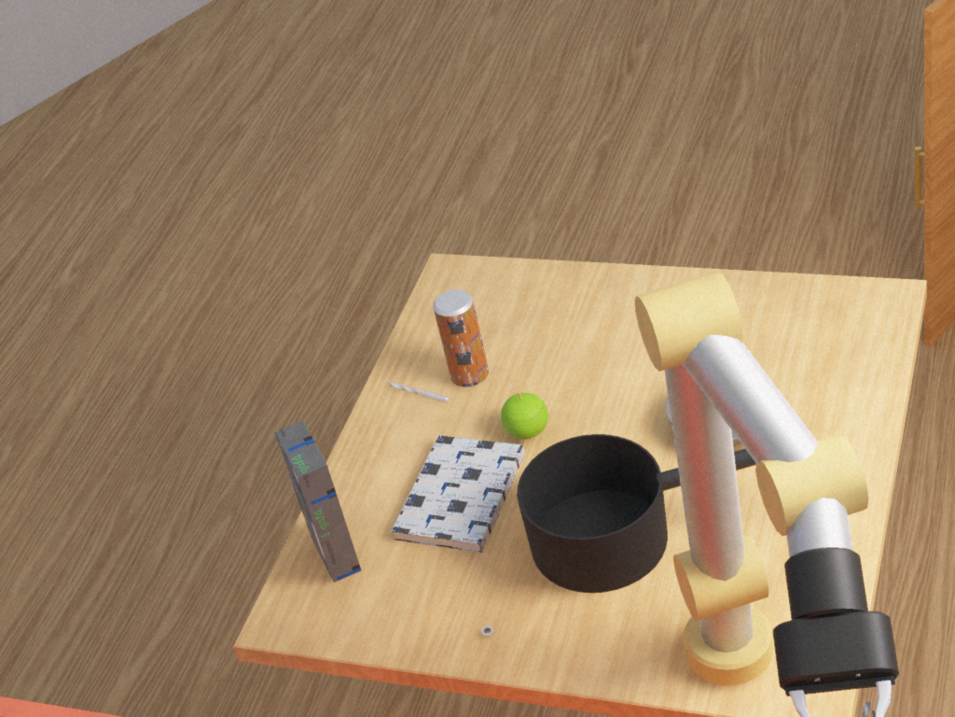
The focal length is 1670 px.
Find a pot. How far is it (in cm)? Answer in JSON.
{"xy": [595, 505], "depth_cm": 204.7}
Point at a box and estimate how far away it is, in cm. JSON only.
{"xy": [318, 500], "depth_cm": 194.5}
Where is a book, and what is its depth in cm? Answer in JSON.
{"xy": [459, 493], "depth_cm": 208.7}
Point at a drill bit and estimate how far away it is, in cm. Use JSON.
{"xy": [421, 392], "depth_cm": 225.5}
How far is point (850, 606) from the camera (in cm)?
144.5
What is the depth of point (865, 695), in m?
2.579
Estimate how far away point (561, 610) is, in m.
1.937
